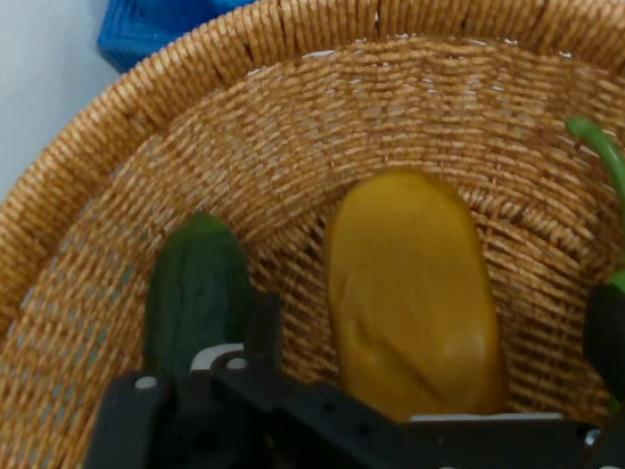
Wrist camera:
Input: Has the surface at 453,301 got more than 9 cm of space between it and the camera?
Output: yes
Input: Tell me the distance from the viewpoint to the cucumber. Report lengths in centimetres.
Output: 22.5 cm
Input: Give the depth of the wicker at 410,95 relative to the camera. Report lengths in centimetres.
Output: 23.1 cm
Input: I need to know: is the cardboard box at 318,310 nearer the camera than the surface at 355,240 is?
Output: no cardboard box in view
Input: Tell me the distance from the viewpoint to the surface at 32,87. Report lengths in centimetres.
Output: 38.2 cm
